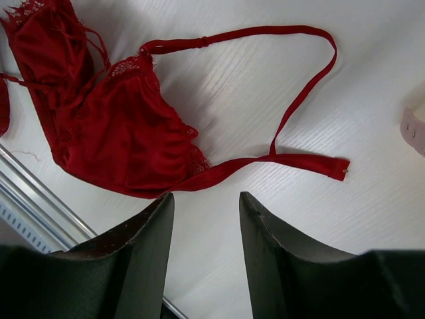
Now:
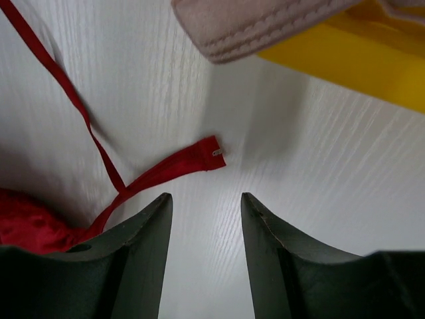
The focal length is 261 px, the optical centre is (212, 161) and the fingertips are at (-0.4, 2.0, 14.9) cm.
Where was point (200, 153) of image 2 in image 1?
[334, 165]
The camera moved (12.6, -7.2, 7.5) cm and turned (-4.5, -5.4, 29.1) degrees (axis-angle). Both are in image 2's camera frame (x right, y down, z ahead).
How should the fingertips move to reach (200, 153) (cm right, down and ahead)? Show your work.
In image 1: (334, 165)
Lens distortion: small
With the camera's turn undone = (334, 165) rotated by (4.5, 5.4, -29.1) degrees = (346, 75)
Parallax in x = 346 − 200 = 146 px
Pixels from centre = 346 − 212 = 134 px
Depth = (focal length × move right − pixels from centre × move ahead) / parallax = (261 × 12.6 − 134 × 7.5) / 146 = (3288.6 − 1005) / 146 = 2283.6 / 146 = 15.6 cm
Right of the camera = (x − centre x) × depth / focal length = (200 − 212) × 15.6 / 261 = -0.7 cm
Down from the camera = (y − centre y) × depth / focal length = (153 − 161) × 15.6 / 261 = -0.5 cm
From the fingertips = (right, down, depth) − fingertips = (-0.7, -0.5, 15.6) − (-0.4, 2.0, 14.9) = (-0.3, -2.5, 0.7) cm
Would closing now pinch that exact spot? no
